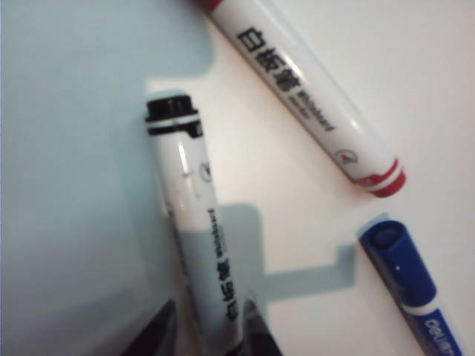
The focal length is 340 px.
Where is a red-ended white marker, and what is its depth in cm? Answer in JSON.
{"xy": [261, 35], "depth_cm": 9.2}
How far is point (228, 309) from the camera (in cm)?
10.6
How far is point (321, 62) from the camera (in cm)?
11.1
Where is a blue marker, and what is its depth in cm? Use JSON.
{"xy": [387, 242], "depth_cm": 11.8}
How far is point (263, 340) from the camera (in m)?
0.080
